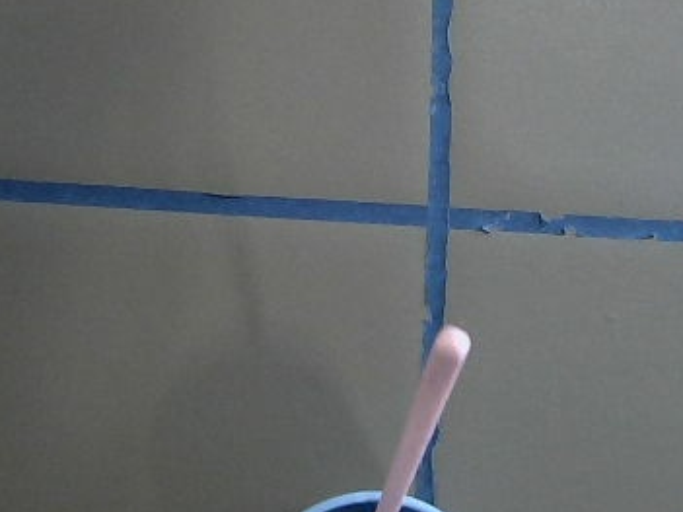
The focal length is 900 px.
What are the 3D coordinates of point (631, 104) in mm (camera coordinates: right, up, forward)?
(136, 71, 418)

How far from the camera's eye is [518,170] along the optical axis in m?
0.412

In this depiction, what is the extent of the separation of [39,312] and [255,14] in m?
0.167

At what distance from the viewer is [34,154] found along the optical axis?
16.03 inches

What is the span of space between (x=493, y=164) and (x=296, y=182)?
9.1 centimetres

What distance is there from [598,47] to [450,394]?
177 millimetres

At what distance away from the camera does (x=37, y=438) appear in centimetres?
39.2

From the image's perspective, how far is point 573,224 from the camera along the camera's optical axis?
1.345 feet

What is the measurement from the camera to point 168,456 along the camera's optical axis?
15.45 inches

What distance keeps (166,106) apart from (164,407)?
0.444 feet

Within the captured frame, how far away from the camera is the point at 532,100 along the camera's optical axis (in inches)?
16.40

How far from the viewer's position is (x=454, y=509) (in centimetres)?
39.4

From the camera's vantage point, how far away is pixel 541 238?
0.409 m

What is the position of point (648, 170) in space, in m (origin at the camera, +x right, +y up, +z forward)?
(0.143, 0.040, 0.414)

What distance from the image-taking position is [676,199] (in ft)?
1.353

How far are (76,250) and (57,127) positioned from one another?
0.188ft

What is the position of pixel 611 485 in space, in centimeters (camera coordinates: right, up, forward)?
(11.8, -10.0, 39.6)

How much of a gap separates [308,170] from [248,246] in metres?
0.044
